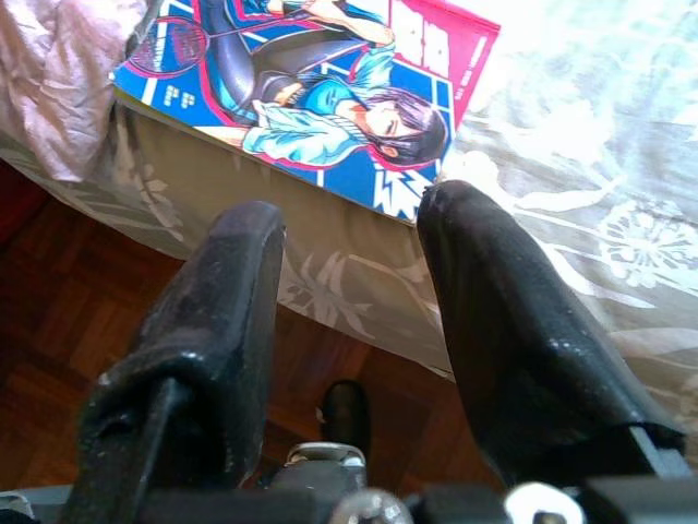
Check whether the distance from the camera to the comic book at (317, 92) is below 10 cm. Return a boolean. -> false
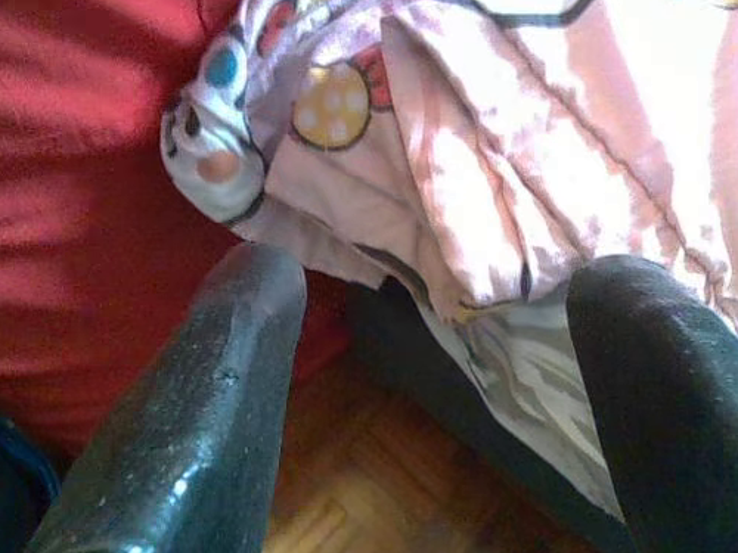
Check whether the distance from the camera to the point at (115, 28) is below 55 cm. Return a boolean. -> true
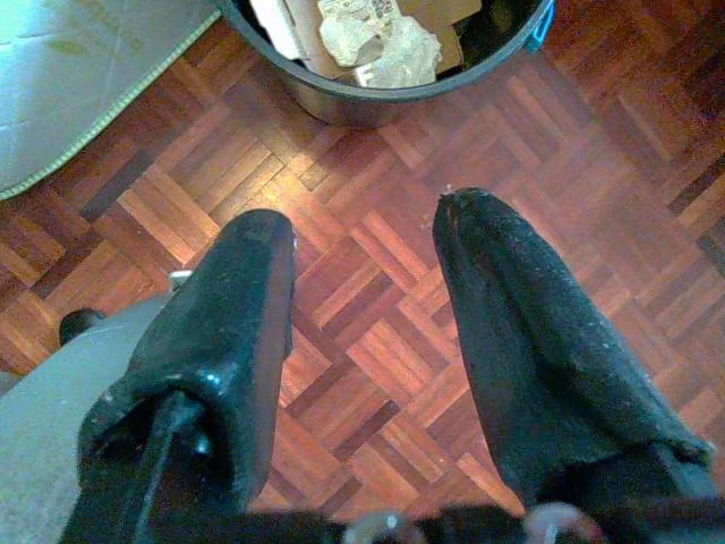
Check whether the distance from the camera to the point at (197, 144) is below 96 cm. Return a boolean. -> true
